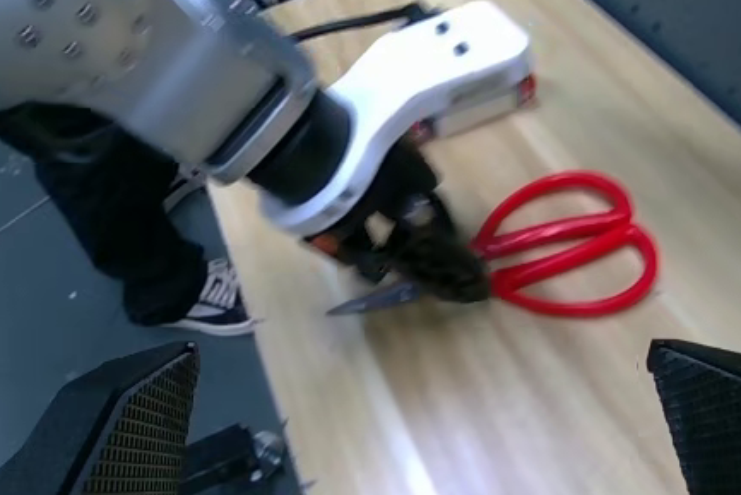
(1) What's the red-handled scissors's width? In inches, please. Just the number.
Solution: 3.0
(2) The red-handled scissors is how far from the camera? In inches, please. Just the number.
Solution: 13.1
